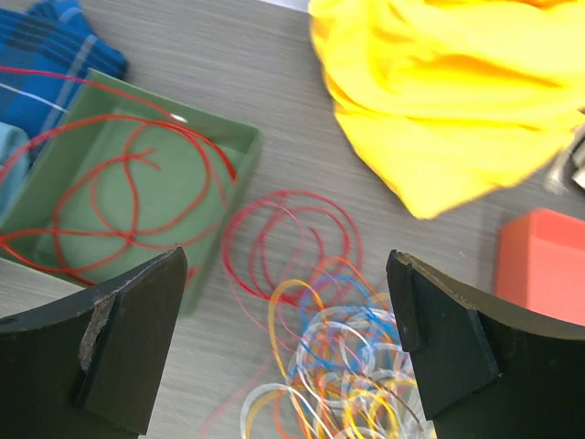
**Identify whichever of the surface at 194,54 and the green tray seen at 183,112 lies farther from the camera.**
the surface at 194,54

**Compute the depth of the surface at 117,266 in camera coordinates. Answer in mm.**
365 mm

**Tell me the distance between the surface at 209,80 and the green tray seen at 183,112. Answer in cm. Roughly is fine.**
9 cm

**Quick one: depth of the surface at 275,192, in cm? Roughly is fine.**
40 cm

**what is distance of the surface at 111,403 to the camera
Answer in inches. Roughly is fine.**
4 in

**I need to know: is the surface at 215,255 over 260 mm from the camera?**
yes

